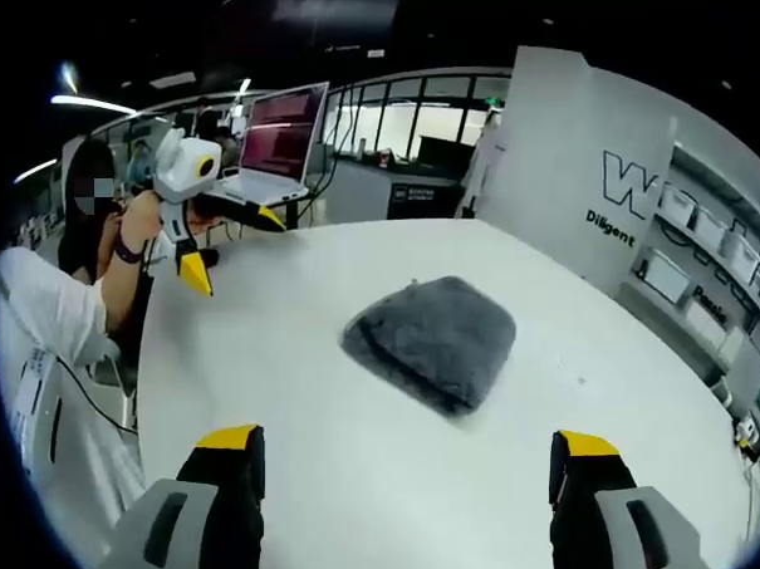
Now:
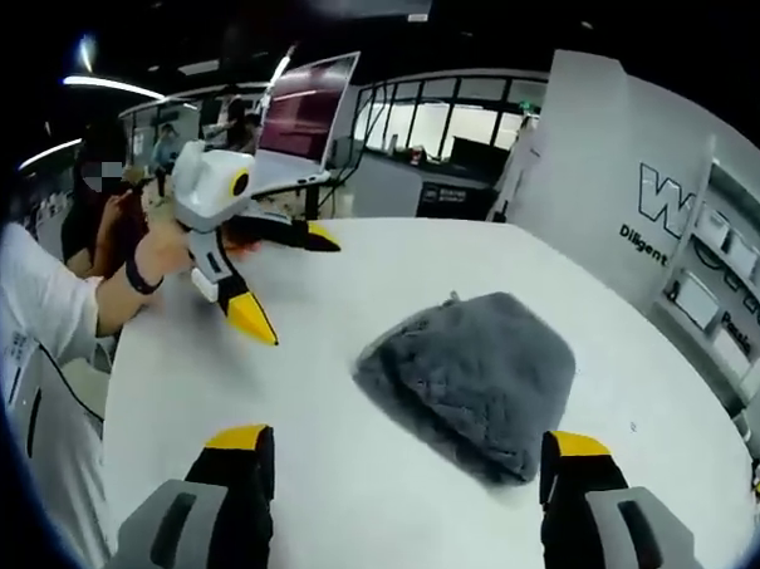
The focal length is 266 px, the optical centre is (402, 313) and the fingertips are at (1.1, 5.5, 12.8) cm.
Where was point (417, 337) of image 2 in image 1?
[383, 309]
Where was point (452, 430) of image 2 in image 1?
[414, 372]
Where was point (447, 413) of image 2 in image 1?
[409, 360]
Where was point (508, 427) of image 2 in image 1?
[453, 367]
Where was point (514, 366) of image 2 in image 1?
[459, 325]
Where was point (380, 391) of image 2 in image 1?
[359, 350]
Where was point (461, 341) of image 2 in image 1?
[416, 309]
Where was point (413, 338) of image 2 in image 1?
[381, 310]
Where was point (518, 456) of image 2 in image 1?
[462, 387]
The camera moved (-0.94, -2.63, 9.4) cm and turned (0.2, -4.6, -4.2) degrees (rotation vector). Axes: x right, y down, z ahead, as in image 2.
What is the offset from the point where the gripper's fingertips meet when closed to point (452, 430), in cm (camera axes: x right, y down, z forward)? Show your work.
In image 1: (414, 372)
Lens distortion: too large to triangulate
Depth by eye ~ 21.4 cm
Right of the camera ~ 4.4 cm
Down from the camera ~ 10.3 cm
Offset = (right, down, depth) - fingertips = (4.4, 10.3, 21.4) - (1.1, 5.5, 12.8) = (3.3, 4.8, 8.6) cm
Between the fingers? no
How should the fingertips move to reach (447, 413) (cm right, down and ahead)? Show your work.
In image 1: (409, 360)
Lens distortion: too large to triangulate
Depth by eye ~ 19.9 cm
Right of the camera ~ 3.6 cm
Down from the camera ~ 8.1 cm
Offset = (right, down, depth) - fingertips = (3.6, 8.1, 19.9) - (1.1, 5.5, 12.8) = (2.5, 2.6, 7.1) cm
Between the fingers? no
